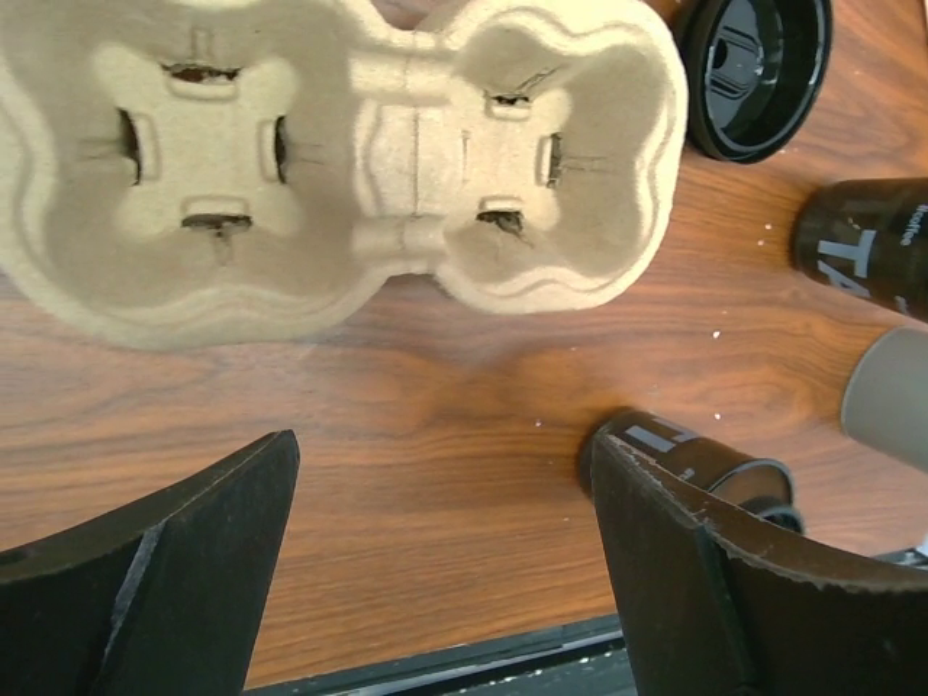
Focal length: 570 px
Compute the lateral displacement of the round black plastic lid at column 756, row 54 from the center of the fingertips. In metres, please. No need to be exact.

0.15 m to the right.

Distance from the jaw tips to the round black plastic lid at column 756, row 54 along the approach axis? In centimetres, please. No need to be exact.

Roughly 22 cm.

